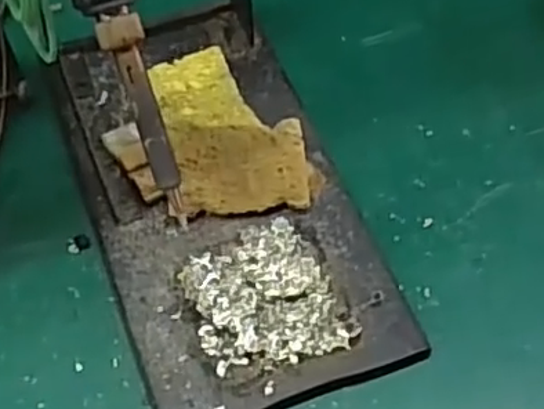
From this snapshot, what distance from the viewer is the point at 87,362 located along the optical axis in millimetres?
304

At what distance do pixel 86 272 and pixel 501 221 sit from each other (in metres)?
0.170

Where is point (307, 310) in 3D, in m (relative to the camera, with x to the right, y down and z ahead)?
(0.013, 0.040, 0.305)

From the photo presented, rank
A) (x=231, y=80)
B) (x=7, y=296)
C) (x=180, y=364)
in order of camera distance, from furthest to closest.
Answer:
1. (x=231, y=80)
2. (x=7, y=296)
3. (x=180, y=364)

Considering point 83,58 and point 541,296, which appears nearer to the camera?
point 541,296

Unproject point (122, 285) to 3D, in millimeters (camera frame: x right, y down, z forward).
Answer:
(-57, 31, 310)

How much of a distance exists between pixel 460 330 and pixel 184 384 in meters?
0.107

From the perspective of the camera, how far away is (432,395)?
0.294 metres

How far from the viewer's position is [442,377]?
0.298 metres

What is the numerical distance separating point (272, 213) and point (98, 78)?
0.105 m

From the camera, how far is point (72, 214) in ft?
1.099

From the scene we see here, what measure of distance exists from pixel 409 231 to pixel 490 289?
1.57 inches

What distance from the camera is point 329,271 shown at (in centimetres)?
31.2

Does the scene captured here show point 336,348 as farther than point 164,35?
No

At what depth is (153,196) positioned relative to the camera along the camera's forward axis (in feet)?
1.061

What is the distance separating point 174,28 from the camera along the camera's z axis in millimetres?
379

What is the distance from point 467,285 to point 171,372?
12.0 centimetres

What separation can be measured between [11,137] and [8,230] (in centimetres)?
4.2

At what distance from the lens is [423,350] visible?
0.968 ft

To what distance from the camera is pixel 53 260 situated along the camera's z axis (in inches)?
12.92

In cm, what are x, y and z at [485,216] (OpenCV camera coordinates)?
(8.8, 0.5, 33.5)

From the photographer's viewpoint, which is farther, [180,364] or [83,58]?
[83,58]

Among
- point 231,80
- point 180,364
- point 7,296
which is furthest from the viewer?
point 231,80
